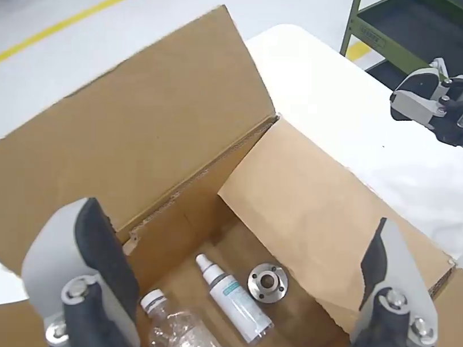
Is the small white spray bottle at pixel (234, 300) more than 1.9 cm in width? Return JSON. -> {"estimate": true}
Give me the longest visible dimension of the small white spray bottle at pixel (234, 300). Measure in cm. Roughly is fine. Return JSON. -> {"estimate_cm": 14}
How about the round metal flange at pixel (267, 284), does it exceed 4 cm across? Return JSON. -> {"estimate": true}
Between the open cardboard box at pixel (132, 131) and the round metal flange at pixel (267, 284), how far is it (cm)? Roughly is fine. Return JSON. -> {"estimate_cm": 26}
